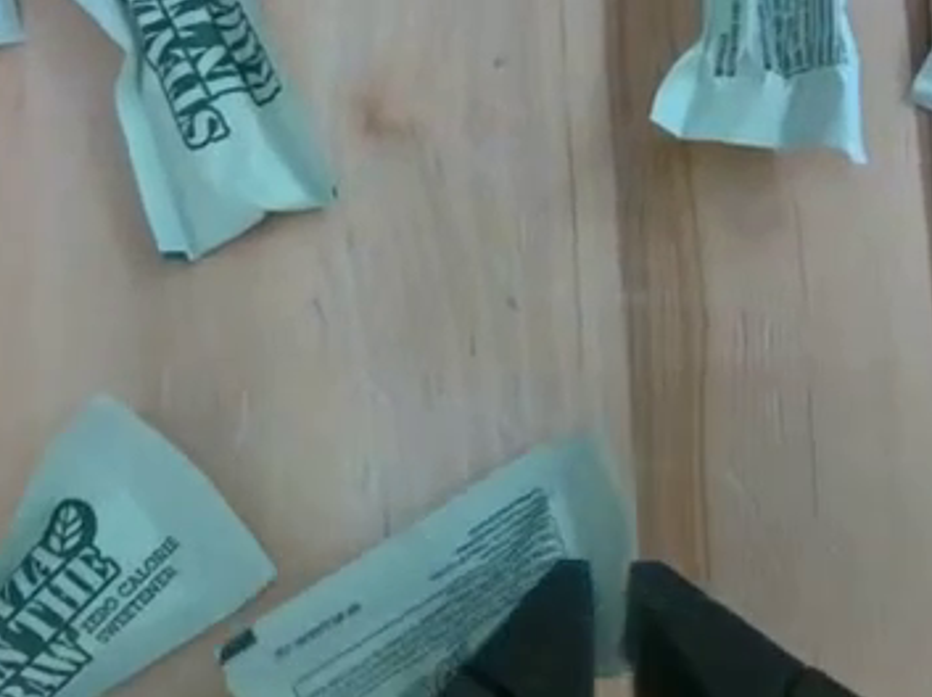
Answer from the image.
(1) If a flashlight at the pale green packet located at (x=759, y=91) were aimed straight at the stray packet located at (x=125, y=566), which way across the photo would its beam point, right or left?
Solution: left
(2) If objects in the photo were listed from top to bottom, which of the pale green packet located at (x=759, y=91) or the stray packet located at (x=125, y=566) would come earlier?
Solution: the pale green packet
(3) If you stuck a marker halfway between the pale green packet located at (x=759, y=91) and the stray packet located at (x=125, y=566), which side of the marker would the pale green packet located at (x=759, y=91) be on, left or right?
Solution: right
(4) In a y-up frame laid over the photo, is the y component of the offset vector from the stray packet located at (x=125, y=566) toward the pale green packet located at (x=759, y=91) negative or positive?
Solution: positive
